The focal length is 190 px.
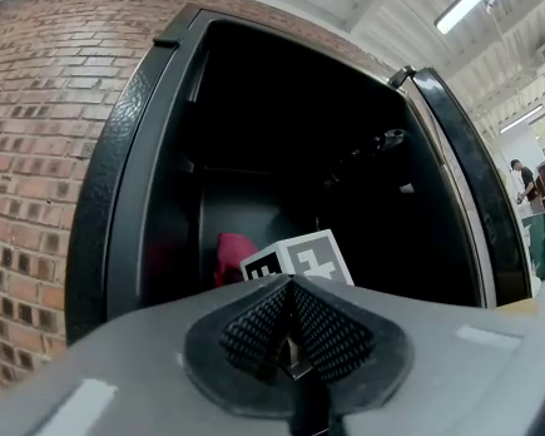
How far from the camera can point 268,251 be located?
0.172 meters

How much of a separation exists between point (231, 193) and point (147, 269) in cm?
35.5

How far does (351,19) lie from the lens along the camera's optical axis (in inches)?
43.62

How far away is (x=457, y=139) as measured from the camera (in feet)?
0.582

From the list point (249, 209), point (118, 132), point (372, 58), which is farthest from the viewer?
point (372, 58)

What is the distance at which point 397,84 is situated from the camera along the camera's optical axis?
0.784ft

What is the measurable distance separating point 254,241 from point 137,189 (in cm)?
34.7

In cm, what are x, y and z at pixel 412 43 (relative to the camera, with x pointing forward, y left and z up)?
(123.2, -159.1, 193.4)

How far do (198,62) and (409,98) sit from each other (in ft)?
1.074

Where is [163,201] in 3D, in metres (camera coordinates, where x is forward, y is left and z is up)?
(0.105, 0.065, 0.008)

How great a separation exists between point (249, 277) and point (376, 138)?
266mm

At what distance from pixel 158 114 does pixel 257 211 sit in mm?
352

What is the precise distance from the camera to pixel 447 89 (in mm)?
176

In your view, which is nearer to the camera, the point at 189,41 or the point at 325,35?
the point at 189,41

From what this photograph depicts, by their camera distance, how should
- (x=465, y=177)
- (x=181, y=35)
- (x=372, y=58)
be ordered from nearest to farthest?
1. (x=181, y=35)
2. (x=465, y=177)
3. (x=372, y=58)

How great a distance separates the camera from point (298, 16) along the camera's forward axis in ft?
3.125

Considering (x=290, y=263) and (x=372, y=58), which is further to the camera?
(x=372, y=58)

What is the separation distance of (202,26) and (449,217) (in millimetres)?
365

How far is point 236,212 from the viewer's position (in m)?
0.416

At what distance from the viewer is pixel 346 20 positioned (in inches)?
44.55

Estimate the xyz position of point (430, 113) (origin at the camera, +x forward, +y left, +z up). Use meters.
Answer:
(0.215, -0.257, 0.161)

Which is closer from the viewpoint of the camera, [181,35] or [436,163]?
[181,35]

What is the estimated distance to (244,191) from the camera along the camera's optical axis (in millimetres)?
434
